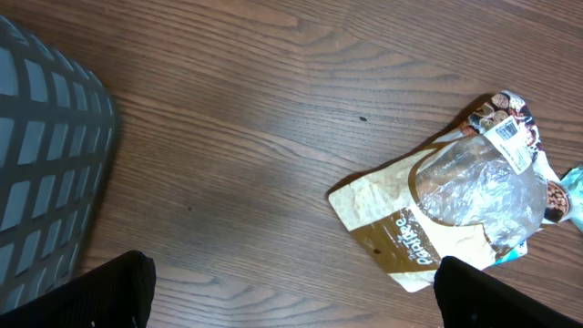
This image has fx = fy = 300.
> How far do the arm's fingertips sit from the packet at <454, 203>? Tell me briefly.
The fingertips are 9 inches from the packet at <454, 203>.
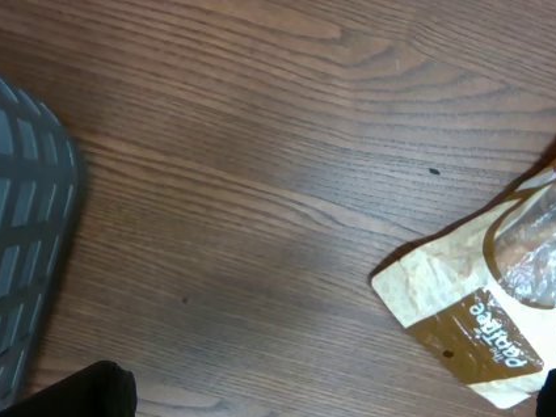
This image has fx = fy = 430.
> How far do the arm's fingertips sit from the packet at <529, 294>? Tell me briefly.
The fingertips are 9 inches from the packet at <529, 294>.
